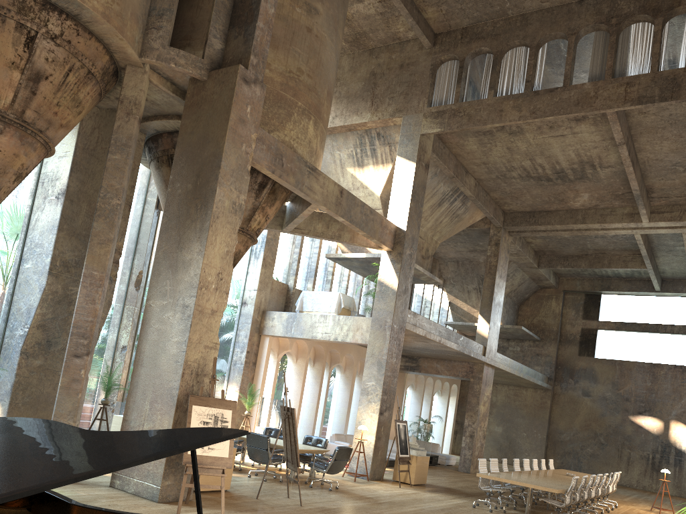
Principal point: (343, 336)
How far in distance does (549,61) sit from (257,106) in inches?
545

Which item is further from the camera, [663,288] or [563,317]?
[563,317]

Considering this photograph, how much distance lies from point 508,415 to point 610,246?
979 cm

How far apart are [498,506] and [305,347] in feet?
26.6

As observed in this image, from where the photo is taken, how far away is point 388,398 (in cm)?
1459

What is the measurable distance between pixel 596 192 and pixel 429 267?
371 inches

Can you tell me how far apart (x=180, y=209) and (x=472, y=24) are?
33.1 feet

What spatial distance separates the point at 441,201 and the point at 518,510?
33.7 ft

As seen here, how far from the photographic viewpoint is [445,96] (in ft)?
49.9

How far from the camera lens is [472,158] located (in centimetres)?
1729

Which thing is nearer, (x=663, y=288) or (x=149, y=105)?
(x=149, y=105)

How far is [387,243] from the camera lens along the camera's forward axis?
14.6m

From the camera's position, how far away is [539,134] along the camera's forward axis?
15.3 metres

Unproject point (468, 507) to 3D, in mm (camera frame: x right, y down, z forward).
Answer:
(2617, 3568, 12265)

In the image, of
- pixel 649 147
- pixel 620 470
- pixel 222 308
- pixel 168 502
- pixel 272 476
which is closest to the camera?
pixel 168 502

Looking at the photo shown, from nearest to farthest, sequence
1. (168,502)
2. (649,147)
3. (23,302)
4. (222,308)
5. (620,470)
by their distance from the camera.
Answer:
(168,502) < (222,308) < (23,302) < (649,147) < (620,470)

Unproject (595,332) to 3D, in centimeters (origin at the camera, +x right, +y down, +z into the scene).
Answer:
(1195, -20, 2782)

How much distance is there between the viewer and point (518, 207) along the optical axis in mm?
20543

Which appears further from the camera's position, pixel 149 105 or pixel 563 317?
pixel 563 317

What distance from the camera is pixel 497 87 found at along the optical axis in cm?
1431

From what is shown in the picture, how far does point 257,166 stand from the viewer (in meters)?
10.6

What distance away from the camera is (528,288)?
1125 inches

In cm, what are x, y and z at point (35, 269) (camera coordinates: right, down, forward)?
(-543, -119, 1041)
